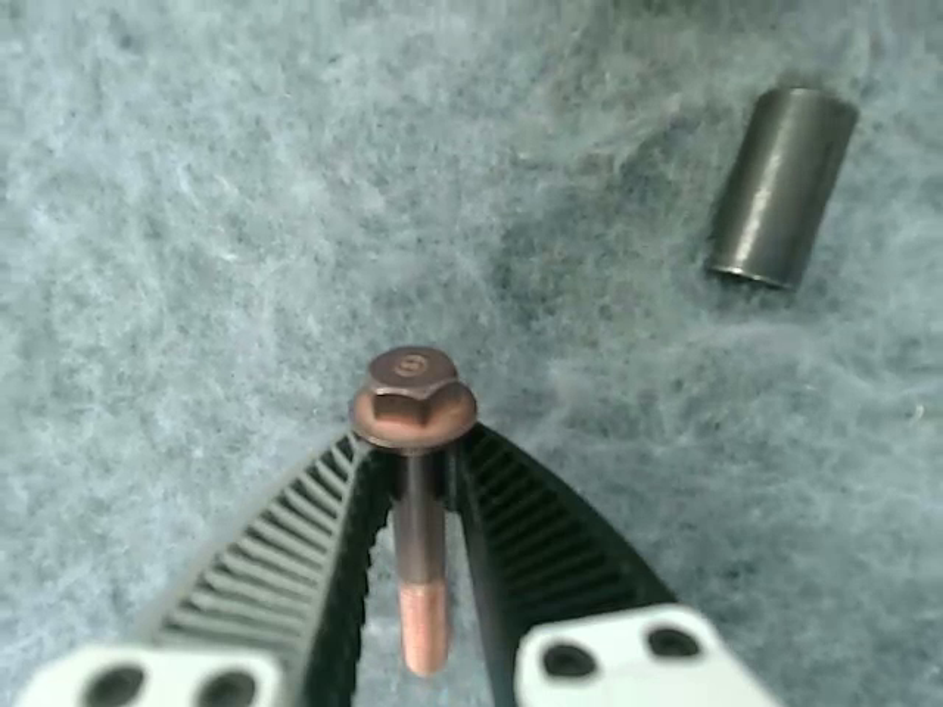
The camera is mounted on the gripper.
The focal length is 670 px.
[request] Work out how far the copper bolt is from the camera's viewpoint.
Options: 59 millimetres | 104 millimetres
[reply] 104 millimetres
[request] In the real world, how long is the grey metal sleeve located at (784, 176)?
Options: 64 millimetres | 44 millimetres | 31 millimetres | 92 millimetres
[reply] 31 millimetres
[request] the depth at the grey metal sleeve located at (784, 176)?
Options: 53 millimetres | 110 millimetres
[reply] 110 millimetres
